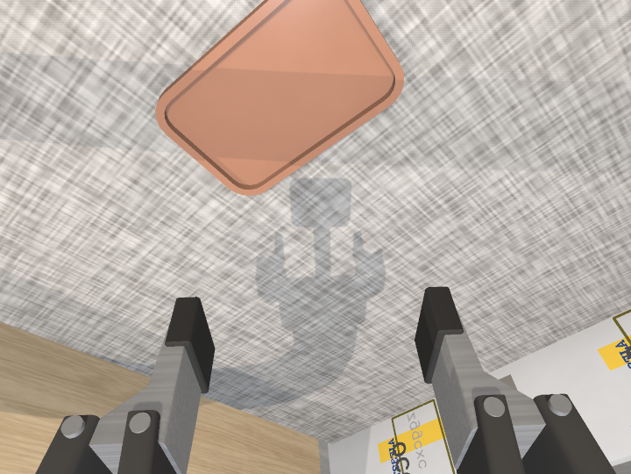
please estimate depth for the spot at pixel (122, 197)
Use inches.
Around 17.0 in.
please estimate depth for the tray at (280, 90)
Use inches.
Around 14.5 in.
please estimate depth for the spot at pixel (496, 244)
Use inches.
Around 20.4 in.
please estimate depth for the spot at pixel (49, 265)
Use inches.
Around 19.2 in.
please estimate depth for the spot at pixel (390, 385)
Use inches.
Around 28.7 in.
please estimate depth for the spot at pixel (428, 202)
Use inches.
Around 18.3 in.
